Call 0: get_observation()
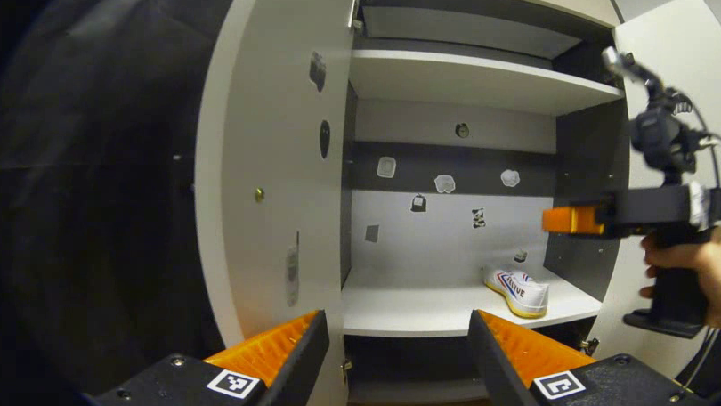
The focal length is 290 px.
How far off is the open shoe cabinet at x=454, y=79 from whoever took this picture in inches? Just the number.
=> 15.9
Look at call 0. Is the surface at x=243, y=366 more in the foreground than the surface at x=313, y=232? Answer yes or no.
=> Yes.
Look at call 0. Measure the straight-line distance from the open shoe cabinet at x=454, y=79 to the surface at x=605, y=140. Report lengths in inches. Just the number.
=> 12.4
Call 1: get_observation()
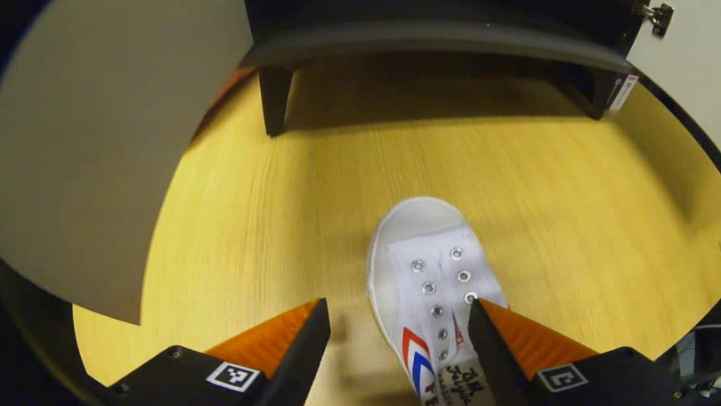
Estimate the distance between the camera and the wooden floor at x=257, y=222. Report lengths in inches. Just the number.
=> 9.0
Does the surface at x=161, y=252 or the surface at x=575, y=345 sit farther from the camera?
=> surface at x=161, y=252
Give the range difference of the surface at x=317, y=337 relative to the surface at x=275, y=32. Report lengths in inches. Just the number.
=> -3.6
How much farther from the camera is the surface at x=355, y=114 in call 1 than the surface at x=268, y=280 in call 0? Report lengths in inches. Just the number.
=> 5.8
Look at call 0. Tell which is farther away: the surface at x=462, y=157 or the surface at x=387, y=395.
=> surface at x=462, y=157
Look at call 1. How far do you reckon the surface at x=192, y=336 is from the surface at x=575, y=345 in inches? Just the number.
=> 9.6
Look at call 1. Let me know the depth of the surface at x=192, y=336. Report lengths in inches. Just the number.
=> 6.8
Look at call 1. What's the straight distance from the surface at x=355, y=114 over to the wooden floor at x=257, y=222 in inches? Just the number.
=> 6.5
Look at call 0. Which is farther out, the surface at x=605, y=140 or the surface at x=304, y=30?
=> surface at x=605, y=140
